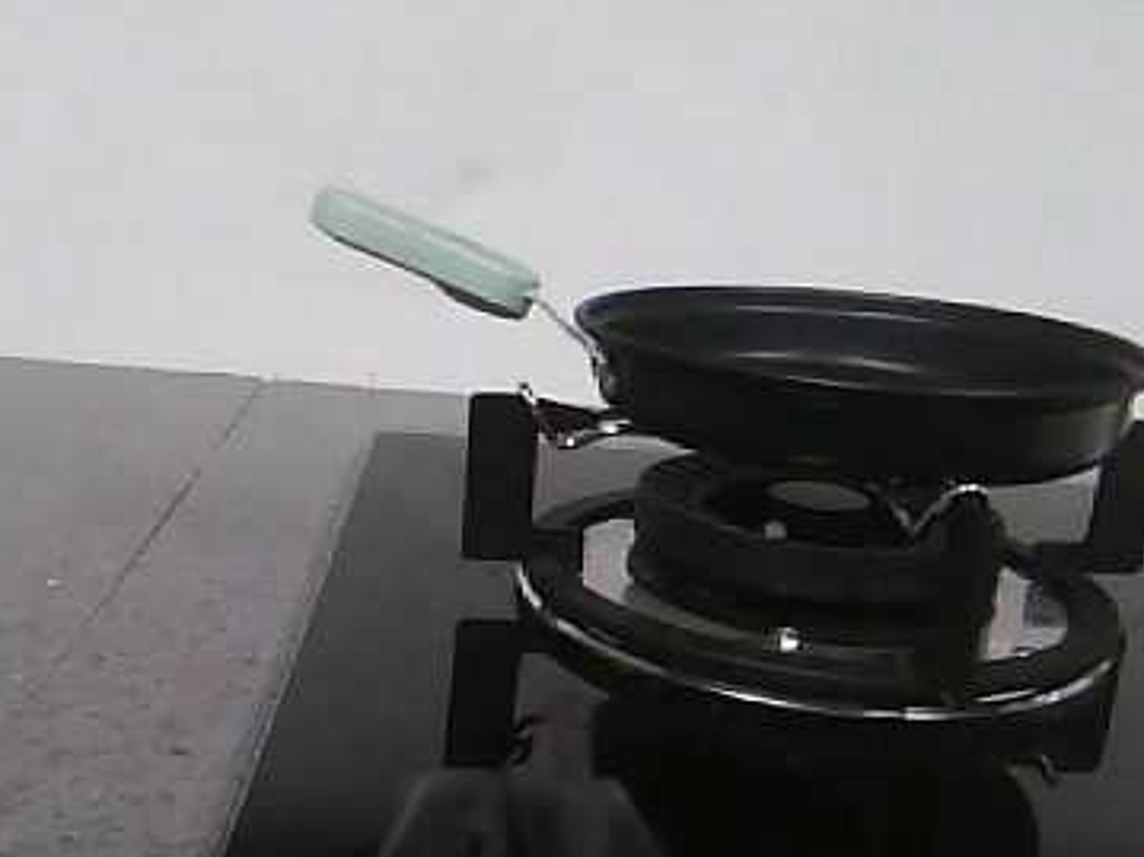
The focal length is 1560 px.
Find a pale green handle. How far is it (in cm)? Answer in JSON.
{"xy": [479, 275], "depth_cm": 39.1}
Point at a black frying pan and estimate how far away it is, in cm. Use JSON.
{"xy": [855, 387], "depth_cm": 37.2}
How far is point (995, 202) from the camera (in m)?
0.718
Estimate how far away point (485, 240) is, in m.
0.725
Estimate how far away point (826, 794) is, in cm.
36.2
